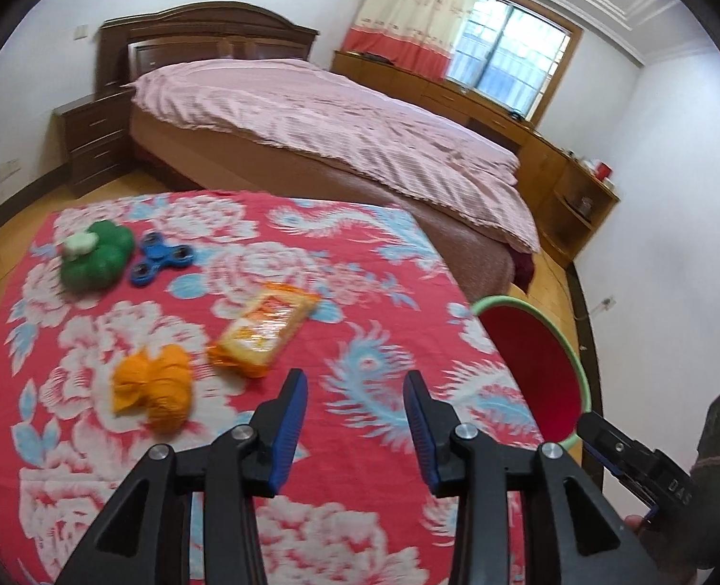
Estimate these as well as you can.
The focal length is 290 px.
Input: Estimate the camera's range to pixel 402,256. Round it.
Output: 0.36 m.
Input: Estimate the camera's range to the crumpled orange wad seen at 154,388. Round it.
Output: 0.15 m.
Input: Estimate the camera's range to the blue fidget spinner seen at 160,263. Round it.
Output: 0.23 m.
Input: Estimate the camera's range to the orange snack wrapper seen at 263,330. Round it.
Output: 0.21 m.
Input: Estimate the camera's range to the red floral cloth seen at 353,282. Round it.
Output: 0.30 m.
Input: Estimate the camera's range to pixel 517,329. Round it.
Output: 0.43 m.
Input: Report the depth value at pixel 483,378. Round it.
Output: 0.27 m.
